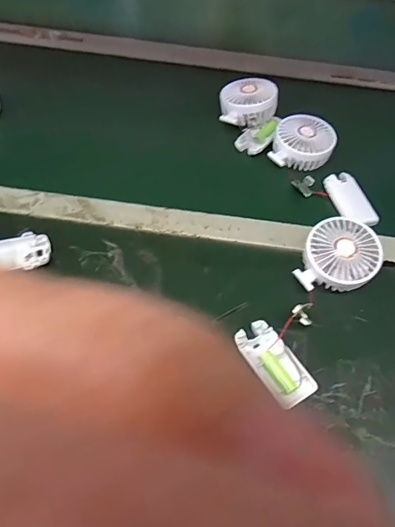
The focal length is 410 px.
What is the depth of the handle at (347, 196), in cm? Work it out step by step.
Edges: (334, 174), (368, 226)
Real size ≈ 8.8 cm
Apparent size = √((368 − 334)² + (226 − 174)²) = 62 px
Distance from the camera = focal length × real size ÷ apparent size = 410 × 8.8 ÷ 62 = 58.2 cm
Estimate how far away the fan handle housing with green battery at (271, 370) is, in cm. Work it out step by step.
Edges: (241, 328), (300, 402)
Real size ≈ 10.3 cm
Apparent size = √((300 − 241)² + (402 − 328)²) = 95 px
Distance from the camera = focal length × real size ÷ apparent size = 410 × 10.3 ÷ 95 = 44.5 cm
